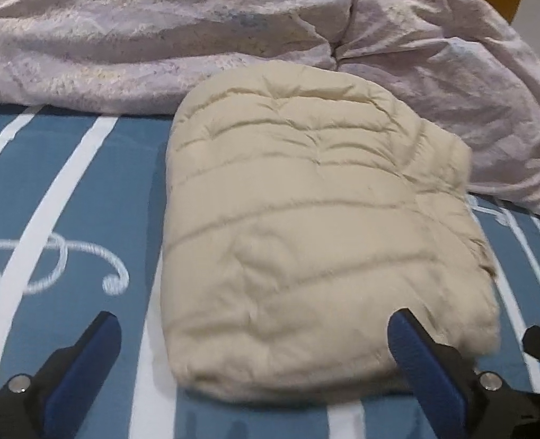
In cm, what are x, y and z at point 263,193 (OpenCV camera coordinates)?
(-0.4, -1.7, 21.1)

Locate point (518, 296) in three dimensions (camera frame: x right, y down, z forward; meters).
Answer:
(0.337, 0.101, 0.339)

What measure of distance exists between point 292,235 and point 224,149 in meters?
0.093

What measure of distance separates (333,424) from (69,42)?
1.638 feet

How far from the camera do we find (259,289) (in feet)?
0.588

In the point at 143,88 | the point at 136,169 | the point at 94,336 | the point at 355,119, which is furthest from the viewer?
the point at 143,88

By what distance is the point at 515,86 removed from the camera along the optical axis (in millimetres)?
378

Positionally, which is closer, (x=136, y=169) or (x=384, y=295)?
(x=384, y=295)

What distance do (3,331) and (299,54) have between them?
1.466ft

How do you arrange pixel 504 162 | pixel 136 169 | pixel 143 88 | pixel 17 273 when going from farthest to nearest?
1. pixel 504 162
2. pixel 143 88
3. pixel 136 169
4. pixel 17 273

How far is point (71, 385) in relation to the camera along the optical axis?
6.9 cm

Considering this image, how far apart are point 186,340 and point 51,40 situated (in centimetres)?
40.9

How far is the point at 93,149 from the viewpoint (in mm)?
331

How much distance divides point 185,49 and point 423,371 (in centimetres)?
41.6

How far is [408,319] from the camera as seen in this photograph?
0.106 meters

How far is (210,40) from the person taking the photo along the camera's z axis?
36.7cm

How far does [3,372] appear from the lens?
15.2cm

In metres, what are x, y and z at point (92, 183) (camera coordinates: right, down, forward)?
(-0.179, -0.037, 0.296)

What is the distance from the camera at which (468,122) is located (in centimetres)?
41.9

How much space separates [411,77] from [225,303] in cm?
40.3

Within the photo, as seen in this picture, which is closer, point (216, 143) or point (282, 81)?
point (216, 143)

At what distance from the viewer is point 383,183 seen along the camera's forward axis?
0.238m

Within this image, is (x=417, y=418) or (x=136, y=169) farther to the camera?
(x=136, y=169)
